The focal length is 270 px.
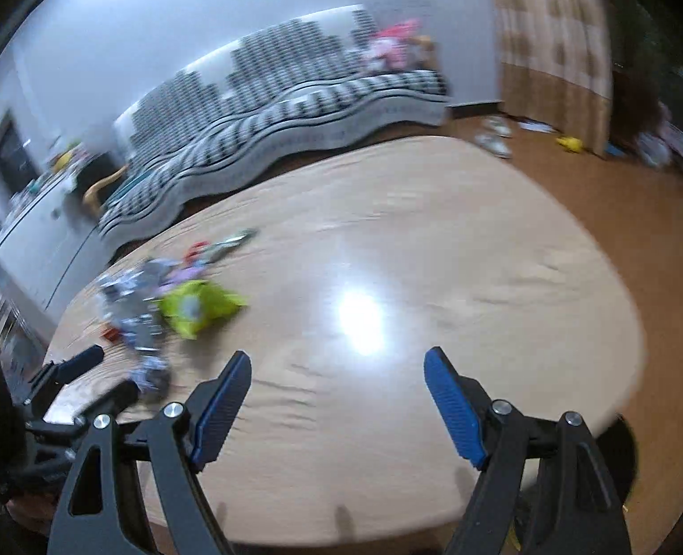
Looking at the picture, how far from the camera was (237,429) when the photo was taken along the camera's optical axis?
0.187m

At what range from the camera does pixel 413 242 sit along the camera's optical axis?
0.892ft

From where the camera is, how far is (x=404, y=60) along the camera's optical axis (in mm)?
792

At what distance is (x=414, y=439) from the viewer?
0.499ft

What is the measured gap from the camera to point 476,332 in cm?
18.9

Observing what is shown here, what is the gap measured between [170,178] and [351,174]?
0.833 metres

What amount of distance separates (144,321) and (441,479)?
34.3cm

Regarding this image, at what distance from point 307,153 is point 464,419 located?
96.6 cm

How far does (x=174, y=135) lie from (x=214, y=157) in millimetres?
633

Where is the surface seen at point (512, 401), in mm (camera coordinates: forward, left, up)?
(146, -118, -84)

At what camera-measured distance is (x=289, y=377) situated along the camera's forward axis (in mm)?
209

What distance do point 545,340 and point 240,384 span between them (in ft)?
0.688

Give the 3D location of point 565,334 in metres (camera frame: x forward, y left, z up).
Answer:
(0.159, -0.179, -0.044)

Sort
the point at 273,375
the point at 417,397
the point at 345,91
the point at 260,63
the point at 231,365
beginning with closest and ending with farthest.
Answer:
the point at 231,365
the point at 417,397
the point at 273,375
the point at 345,91
the point at 260,63

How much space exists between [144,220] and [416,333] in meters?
1.144

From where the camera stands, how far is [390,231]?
292 mm

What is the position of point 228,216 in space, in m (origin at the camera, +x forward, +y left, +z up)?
(0.440, 0.197, 0.108)

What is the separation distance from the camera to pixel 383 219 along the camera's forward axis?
1.017 feet

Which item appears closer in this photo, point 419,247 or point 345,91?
point 419,247

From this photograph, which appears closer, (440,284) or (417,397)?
(417,397)

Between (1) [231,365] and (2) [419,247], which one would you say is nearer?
(1) [231,365]

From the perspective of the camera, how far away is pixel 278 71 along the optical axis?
3.495ft

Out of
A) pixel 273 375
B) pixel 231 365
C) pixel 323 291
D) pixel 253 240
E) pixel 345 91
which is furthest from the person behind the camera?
pixel 345 91
